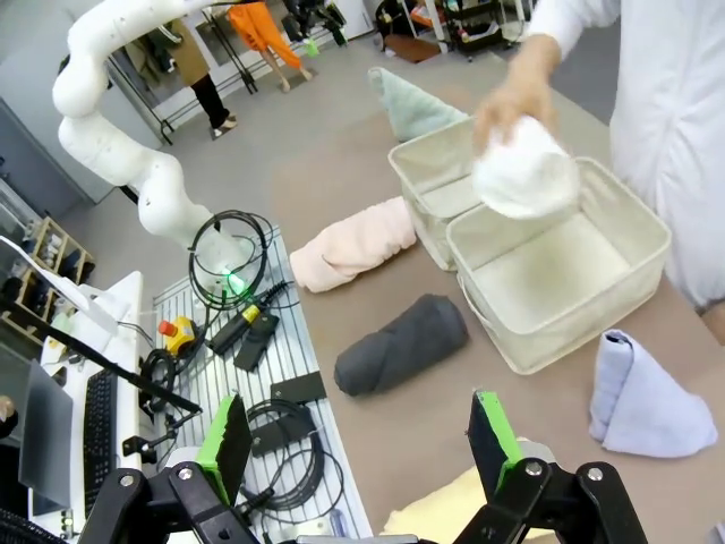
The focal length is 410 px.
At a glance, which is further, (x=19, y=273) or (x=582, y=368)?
(x=19, y=273)

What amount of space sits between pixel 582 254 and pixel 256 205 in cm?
221.2

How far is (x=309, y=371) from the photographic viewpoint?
34.52 inches

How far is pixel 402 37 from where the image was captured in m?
3.212

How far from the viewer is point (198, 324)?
1.067m

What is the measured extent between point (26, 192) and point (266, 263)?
4.810 meters

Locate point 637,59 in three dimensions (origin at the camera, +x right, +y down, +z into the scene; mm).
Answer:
(407, -331, 449)

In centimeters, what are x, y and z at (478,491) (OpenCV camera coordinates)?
(13.9, 25.2, 44.1)

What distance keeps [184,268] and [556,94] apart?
2.645 meters

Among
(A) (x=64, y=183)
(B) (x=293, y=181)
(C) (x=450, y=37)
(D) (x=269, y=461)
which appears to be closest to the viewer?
(D) (x=269, y=461)

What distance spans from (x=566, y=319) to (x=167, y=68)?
146.62 inches

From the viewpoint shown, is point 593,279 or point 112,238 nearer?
point 593,279

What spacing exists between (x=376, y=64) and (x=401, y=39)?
401 mm

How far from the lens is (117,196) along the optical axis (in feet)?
12.312

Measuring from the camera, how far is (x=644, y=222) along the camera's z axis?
510 millimetres

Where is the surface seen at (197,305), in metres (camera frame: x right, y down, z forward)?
(-0.466, 0.064, 1.096)

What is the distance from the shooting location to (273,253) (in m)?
1.123

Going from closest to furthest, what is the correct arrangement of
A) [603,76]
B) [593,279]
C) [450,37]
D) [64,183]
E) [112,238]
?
[593,279], [603,76], [450,37], [112,238], [64,183]

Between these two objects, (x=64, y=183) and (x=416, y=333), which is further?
(x=64, y=183)

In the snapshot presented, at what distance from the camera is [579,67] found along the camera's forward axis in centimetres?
229.9

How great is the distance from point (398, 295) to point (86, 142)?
716 mm

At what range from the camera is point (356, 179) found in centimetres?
94.8

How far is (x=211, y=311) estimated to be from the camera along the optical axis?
1047 millimetres
